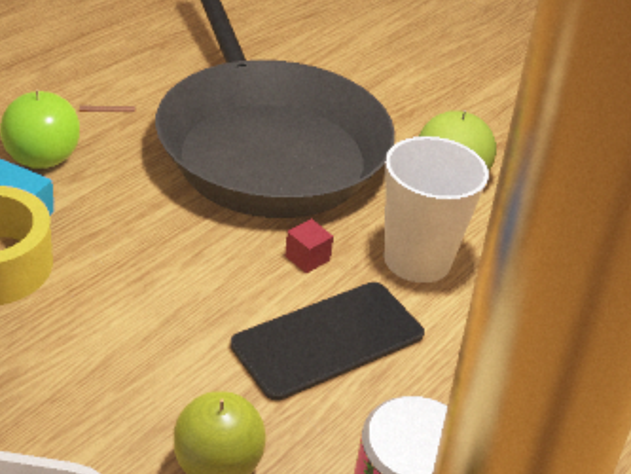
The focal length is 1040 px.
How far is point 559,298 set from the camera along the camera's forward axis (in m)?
0.38

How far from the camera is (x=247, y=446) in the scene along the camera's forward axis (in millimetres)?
724

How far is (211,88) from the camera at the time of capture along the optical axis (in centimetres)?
109.9

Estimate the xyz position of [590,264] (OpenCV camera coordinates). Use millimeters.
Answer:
(94, 9, 364)

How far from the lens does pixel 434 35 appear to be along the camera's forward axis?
1290 mm

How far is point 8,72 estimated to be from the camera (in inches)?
44.63

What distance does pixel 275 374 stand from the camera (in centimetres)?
83.0

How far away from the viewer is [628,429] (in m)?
0.43

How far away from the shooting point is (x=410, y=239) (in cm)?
90.5

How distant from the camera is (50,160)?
98.3cm
